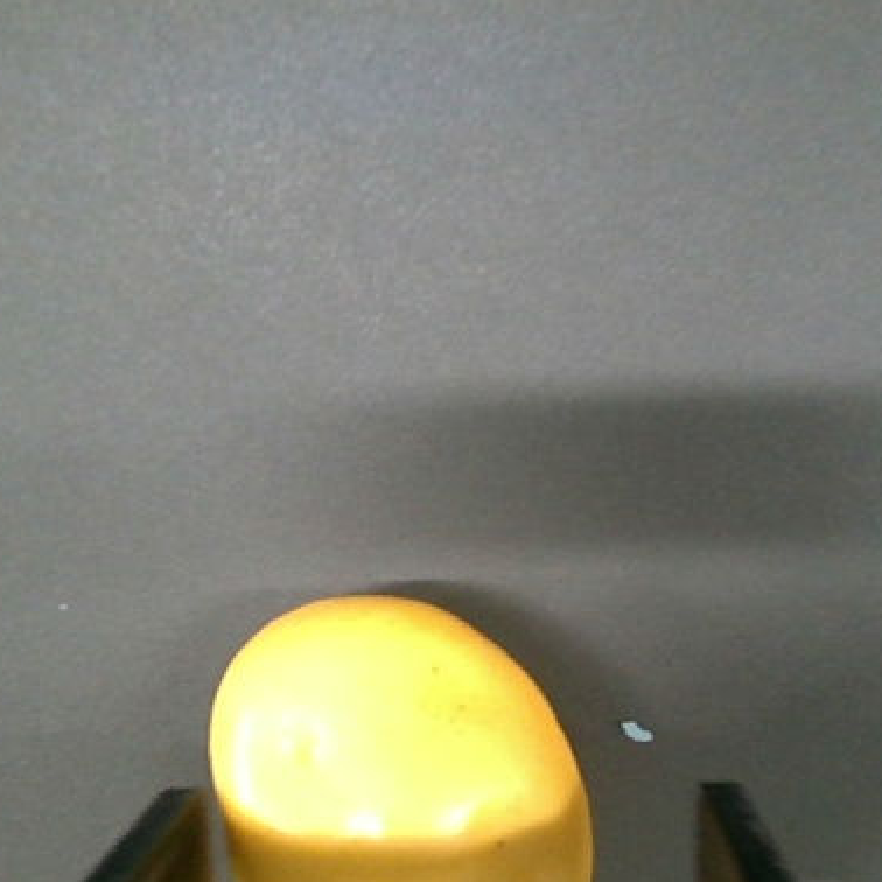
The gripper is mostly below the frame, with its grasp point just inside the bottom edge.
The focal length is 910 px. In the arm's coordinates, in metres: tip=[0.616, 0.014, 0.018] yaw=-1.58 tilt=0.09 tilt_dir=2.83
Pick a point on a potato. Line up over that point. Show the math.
Potato: pixel (402, 838)
Where the gripper would land: (456, 851)
Gap right in the image ≈ -0.005 m
Gap up in the image ≈ 0.020 m
Image right, in the arm's axes = (cos(yaw), sin(yaw)) = (cos(-1.58), sin(-1.58)) = (-0.009, -1.000)
Image up, in the arm's axes = (-sin(yaw), cos(yaw)) = (1.000, -0.009)
Move = gap right · image right + gap up · image up = -0.005 · (-0.009, -1.000) + 0.020 · (1.000, -0.009) = (0.020, 0.005) m
New position = tip + move = (0.616, 0.014) + (0.020, 0.005) = (0.636, 0.019) m
Length of the move = √(0.020² + 0.005²) = 0.021 m
Lined up before the move (within 0.02 m)? 0.021 ≥ 0.02, so no
